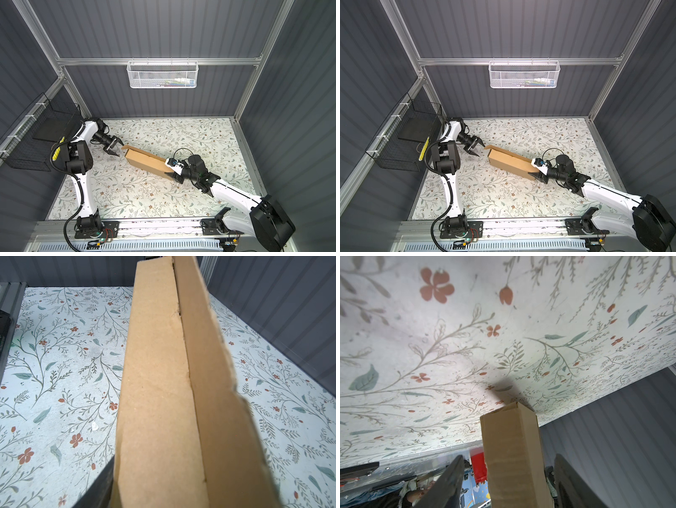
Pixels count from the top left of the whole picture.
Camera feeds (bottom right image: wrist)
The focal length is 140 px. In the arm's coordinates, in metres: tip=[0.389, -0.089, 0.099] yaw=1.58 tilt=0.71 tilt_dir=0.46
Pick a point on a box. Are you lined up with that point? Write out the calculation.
Box: at (511, 447)
Going straight down, the gripper lands at: (475, 359)
Error right in the image: about 0.008 m
Error up in the image: about -0.060 m
Image right, in the arm's axes = (cos(yaw), sin(yaw)) = (cos(1.58), sin(1.58)) = (-0.009, 1.000)
Image up, in the arm's axes = (-sin(yaw), cos(yaw)) = (-1.000, -0.009)
Move = error right * image right + error up * image up = 0.008 * (-0.009, 1.000) + (-0.060) * (-1.000, -0.009) = (0.060, 0.009) m
Target = tip + move = (0.389, -0.089) + (0.060, 0.009) = (0.449, -0.080) m
Length of the move = sqrt(0.060^2 + 0.009^2) = 0.061 m
Lined up (within 0.02 m)? 0.061 >= 0.02, so no
